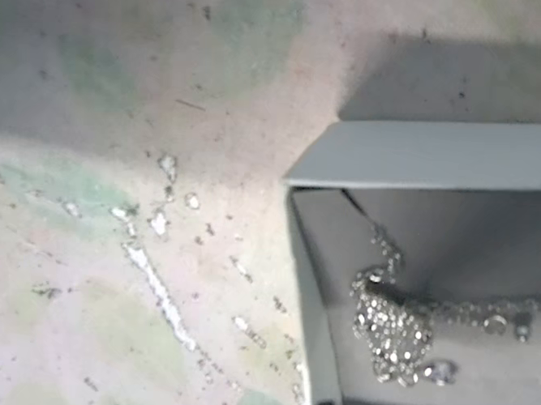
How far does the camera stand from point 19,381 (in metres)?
0.199

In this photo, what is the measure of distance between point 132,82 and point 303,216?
5.7 cm

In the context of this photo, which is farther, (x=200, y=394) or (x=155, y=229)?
(x=200, y=394)

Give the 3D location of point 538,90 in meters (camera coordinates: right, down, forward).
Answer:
(0.055, -0.021, 0.105)

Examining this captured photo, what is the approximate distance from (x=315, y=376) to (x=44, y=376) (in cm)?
10.0

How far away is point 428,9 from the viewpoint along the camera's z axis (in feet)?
0.350

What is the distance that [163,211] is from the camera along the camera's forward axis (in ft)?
0.506

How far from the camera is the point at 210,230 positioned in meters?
0.152

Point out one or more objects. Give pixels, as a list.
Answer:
- small grey jewelry box (488, 155)
- silver necklace (403, 321)

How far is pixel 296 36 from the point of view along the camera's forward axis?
0.121m

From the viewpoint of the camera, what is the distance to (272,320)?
0.158m

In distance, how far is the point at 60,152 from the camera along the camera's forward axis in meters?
0.157

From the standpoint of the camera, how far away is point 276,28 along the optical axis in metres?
0.122

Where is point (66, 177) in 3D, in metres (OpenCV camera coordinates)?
(-0.046, -0.007, 0.160)

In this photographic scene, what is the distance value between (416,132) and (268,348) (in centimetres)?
7.5

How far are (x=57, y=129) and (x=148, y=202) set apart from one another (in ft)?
0.086

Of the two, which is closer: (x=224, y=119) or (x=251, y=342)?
(x=224, y=119)

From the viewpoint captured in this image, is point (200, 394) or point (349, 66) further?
point (200, 394)
